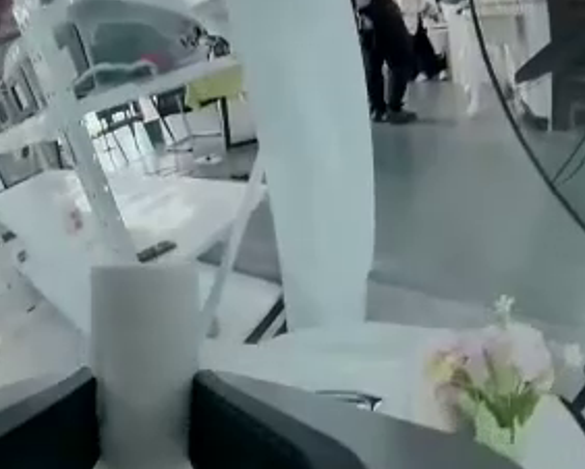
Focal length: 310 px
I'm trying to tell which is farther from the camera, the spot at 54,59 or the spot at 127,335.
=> spot at 54,59
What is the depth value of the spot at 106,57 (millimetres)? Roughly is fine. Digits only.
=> 459
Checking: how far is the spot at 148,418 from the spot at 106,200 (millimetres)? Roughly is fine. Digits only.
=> 478
